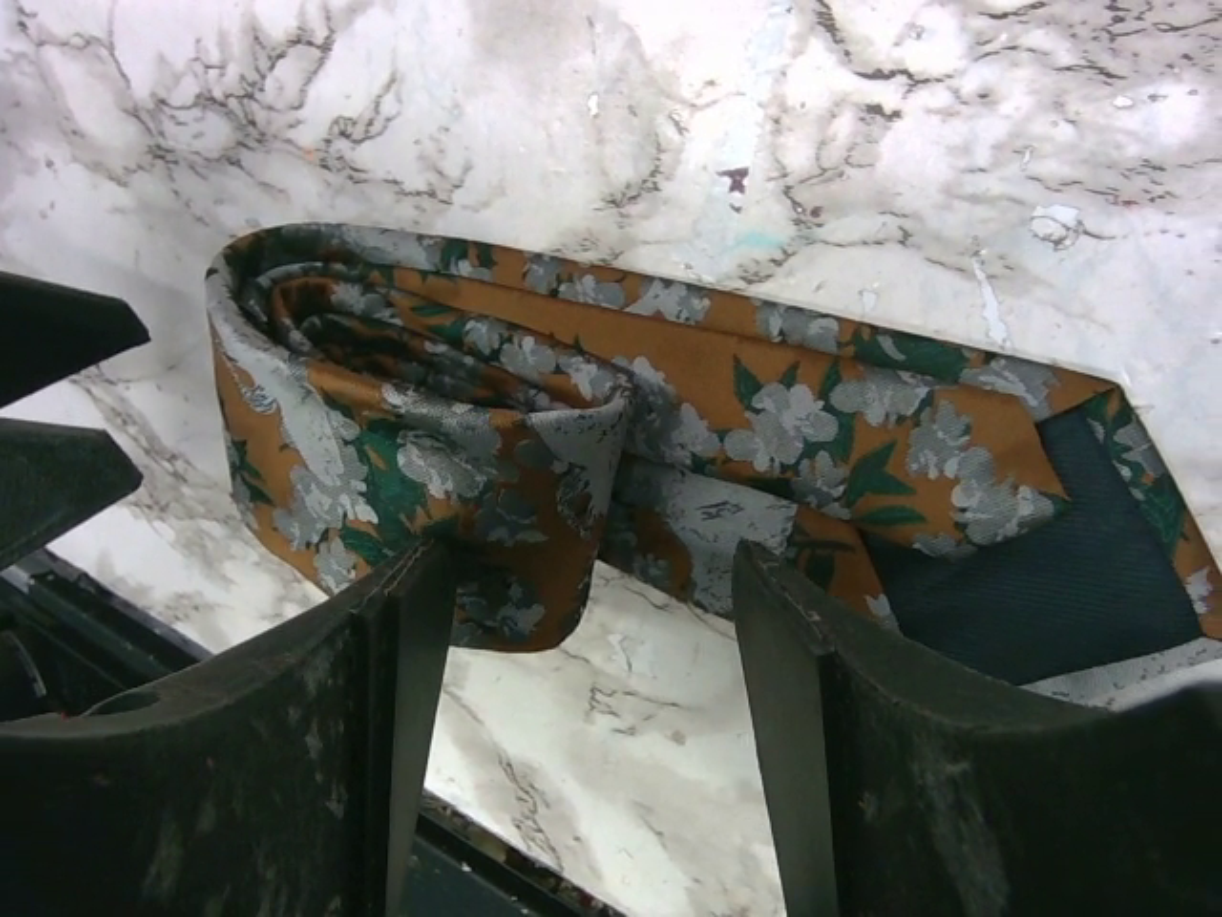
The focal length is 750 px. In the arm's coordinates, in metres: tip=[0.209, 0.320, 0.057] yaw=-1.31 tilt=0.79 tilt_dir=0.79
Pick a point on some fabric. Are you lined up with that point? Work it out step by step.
Fabric: at (745, 428)
Going straight down, the gripper lands at: (608, 548)
Gap right in the image ≈ 0.022 m
Gap up in the image ≈ 0.024 m
Image right, in the arm's axes = (cos(yaw), sin(yaw)) = (cos(-1.31), sin(-1.31)) = (0.258, -0.966)
Image up, in the arm's axes = (-sin(yaw), cos(yaw)) = (0.966, 0.258)
Move = gap right × image right + gap up × image up = 0.022 × (0.258, -0.966) + 0.024 × (0.966, 0.258) = (0.029, -0.015) m
Target = tip + move = (0.209, 0.320) + (0.029, -0.015) = (0.238, 0.305) m
Distance to move = √(0.029² + (-0.015)²) = 0.033 m
Lined up (within 0.02 m)? 0.033 ≥ 0.02, so no
